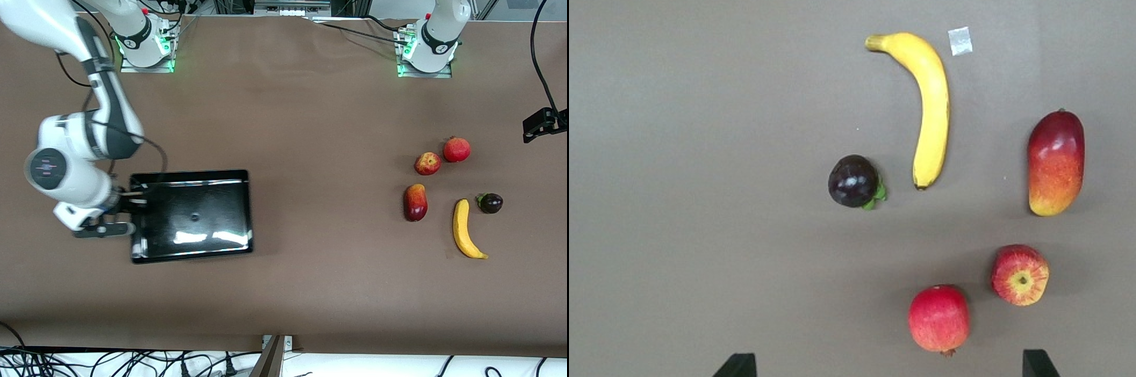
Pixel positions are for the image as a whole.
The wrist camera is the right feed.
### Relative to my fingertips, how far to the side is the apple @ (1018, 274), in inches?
Around 4.8 inches right.

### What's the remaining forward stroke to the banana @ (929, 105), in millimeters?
362 millimeters along the approach axis.

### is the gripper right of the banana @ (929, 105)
No

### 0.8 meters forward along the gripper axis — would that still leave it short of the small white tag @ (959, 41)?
No

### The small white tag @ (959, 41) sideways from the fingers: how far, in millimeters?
Estimate: 55 millimeters right.

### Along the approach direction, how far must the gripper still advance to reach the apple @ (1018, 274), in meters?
Still 0.342 meters.

